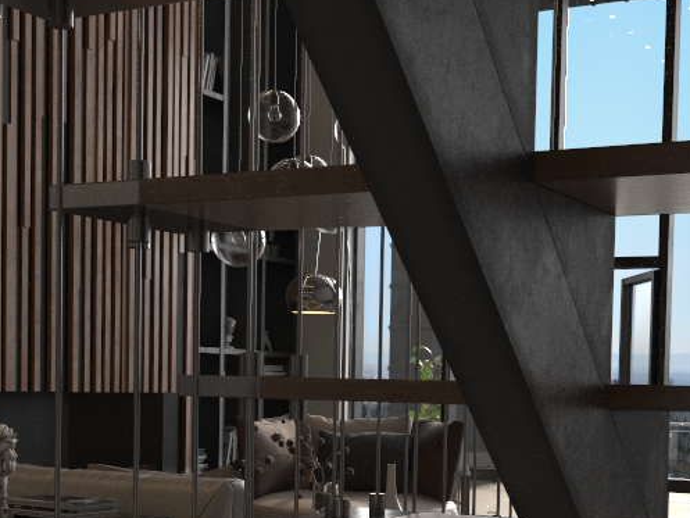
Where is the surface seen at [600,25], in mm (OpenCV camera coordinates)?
(1876, -1689, 9118)

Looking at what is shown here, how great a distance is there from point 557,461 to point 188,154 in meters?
7.58

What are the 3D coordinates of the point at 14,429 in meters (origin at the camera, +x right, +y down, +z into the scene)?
(-2.07, 1.08, 7.77)

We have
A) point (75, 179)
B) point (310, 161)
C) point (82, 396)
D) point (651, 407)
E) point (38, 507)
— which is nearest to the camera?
point (651, 407)

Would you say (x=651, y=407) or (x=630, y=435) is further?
(x=630, y=435)

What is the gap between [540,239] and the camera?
1199 millimetres

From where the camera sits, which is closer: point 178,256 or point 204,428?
point 178,256

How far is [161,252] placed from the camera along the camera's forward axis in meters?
8.36

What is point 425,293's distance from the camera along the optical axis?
1.13m

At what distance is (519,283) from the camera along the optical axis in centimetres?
115

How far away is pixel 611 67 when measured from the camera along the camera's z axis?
9.04 m

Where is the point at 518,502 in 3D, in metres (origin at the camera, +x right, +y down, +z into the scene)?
(0.19, 0.26, 1.30)

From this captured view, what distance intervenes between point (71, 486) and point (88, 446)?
455 centimetres

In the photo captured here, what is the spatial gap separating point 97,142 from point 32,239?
83 cm

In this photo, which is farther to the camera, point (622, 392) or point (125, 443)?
point (125, 443)

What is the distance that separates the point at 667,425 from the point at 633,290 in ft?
26.0

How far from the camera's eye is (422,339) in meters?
9.63

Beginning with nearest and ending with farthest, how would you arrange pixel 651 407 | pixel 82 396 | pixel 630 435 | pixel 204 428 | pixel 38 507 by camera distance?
pixel 651 407, pixel 630 435, pixel 38 507, pixel 82 396, pixel 204 428

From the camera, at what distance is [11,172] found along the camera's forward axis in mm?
7262

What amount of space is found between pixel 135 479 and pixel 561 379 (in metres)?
0.56

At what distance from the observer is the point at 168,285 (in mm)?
8384

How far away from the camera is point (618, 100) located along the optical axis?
8983 mm

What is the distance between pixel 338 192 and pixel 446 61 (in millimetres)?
300
